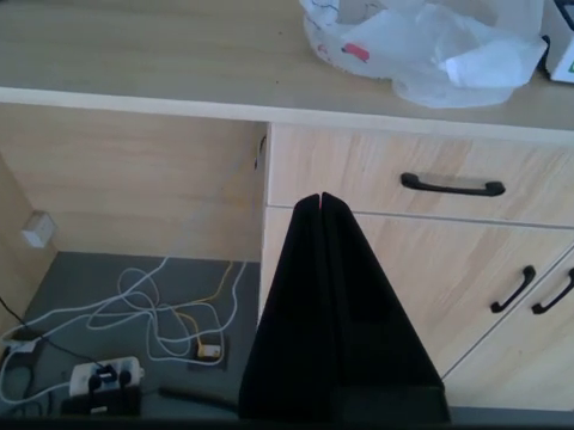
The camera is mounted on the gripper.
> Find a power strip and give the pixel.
(102, 376)
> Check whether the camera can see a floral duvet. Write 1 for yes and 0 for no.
0
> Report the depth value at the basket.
Not in view.
